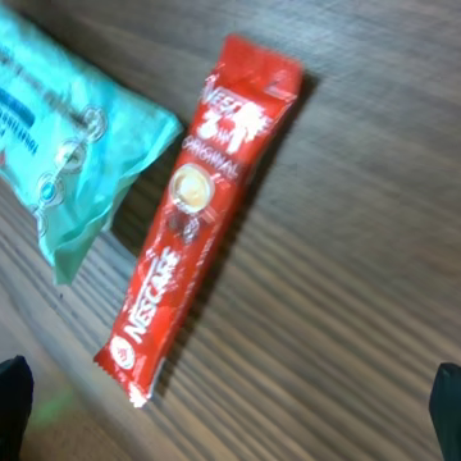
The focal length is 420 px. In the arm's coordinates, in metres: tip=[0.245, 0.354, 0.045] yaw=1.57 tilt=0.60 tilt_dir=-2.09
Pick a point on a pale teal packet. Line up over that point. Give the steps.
Pale teal packet: pixel (54, 127)
Where the gripper would land: (317, 310)
Gap right in the image ≈ -0.099 m
Gap up in the image ≈ 0.064 m
Image right, in the arm's axes = (cos(yaw), sin(yaw)) = (cos(1.57), sin(1.57)) = (0.001, 1.000)
Image up, in the arm's axes = (-sin(yaw), cos(yaw)) = (-1.000, 0.001)
Move = gap right · image right + gap up · image up = -0.099 · (0.001, 1.000) + 0.064 · (-1.000, 0.001) = (-0.064, -0.099) m
Goal = tip + move = (0.245, 0.354) + (-0.064, -0.099) = (0.181, 0.255) m
Distance to move = √((-0.064)² + (-0.099)²) = 0.118 m
Lined up to begin with (within 0.02 m)? 0.118 ≥ 0.02, so no
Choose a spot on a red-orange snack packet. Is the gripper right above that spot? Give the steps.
Red-orange snack packet: pixel (254, 81)
Where the gripper would land: (317, 310)
Gap right in the image ≈ -0.022 m
Gap up in the image ≈ 0.077 m
Image right, in the arm's axes = (cos(yaw), sin(yaw)) = (cos(1.57), sin(1.57)) = (0.001, 1.000)
Image up, in the arm's axes = (-sin(yaw), cos(yaw)) = (-1.000, 0.001)
Move = gap right · image right + gap up · image up = -0.022 · (0.001, 1.000) + 0.077 · (-1.000, 0.001) = (-0.077, -0.022) m
Goal = tip + move = (0.245, 0.354) + (-0.077, -0.022) = (0.168, 0.332) m
Distance to move = √((-0.077)² + (-0.022)²) = 0.080 m
Lined up (within 0.02 m)? 0.080 ≥ 0.02, so no
